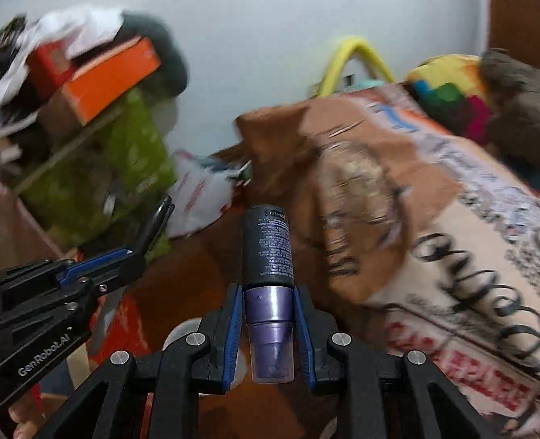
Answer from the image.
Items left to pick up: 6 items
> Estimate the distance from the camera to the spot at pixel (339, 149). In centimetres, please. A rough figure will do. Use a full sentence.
The distance from the camera to the spot at pixel (339, 149) comes out to 35 centimetres.
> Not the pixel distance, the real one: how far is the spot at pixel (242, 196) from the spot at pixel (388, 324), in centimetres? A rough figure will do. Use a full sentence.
The distance from the spot at pixel (242, 196) to the spot at pixel (388, 324) is 86 centimetres.
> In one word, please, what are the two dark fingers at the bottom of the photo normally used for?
Gripping
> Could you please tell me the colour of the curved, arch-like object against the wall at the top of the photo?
The curved object is yellow.
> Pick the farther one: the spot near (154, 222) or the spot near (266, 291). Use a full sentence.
From the camera's viewpoint, the farther of the spot near (154, 222) and the spot near (266, 291) is the spot near (154, 222).
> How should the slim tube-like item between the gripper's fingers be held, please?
Gently but firmly, without squeezing hard.
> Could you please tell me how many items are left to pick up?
6 items
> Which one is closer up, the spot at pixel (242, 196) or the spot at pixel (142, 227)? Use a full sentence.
In the comparison between the spot at pixel (242, 196) and the spot at pixel (142, 227), the closer to the camera is the spot at pixel (142, 227).
